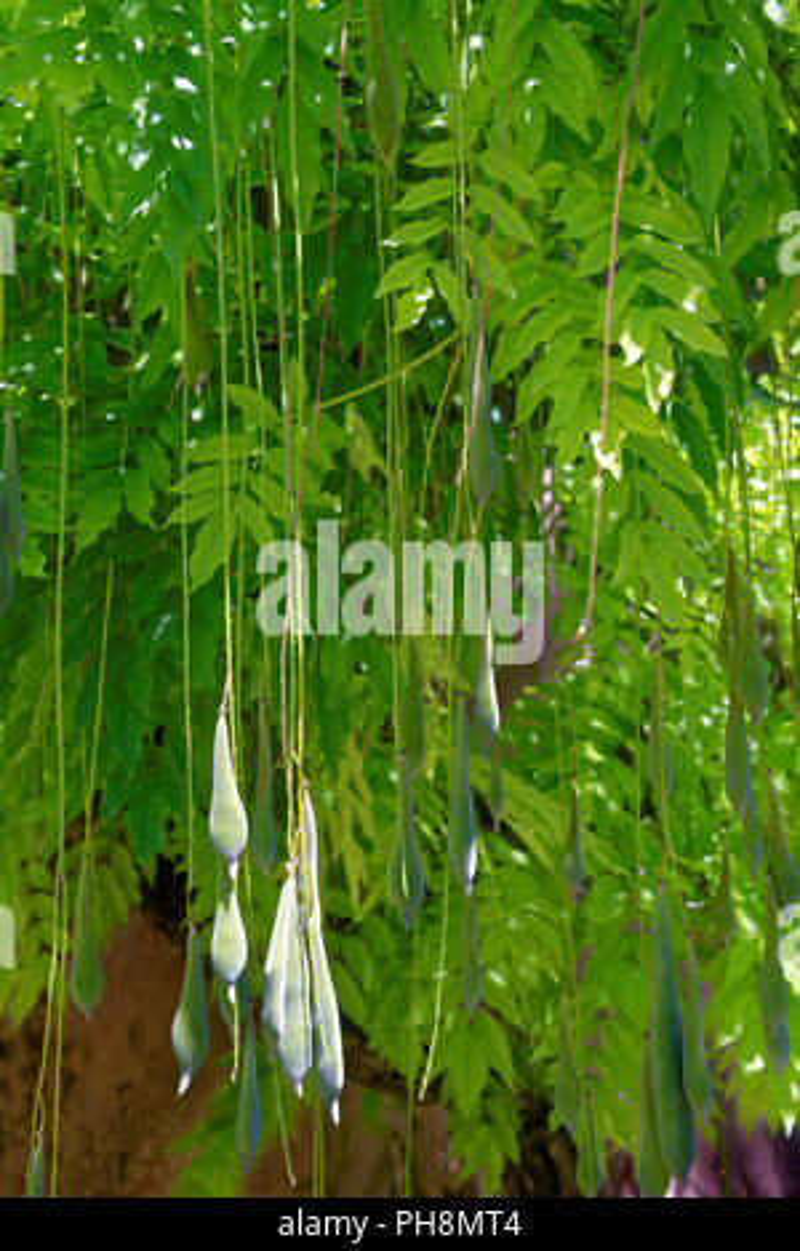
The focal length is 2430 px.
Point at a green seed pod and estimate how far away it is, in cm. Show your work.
Location: (668, 1057)
Opposite edges: (660, 894), (681, 1180)
Size in pixels = sqrt((681 - 660)^2 + (1180 - 894)^2) = 287 px
Physical size: about 13.5 cm
Depth = focal length * physical size / size in pixels = 2430 * 13.5 / 287 = 114.3 cm
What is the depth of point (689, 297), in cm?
144.4
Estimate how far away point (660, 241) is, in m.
1.463
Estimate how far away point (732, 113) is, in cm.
136.9
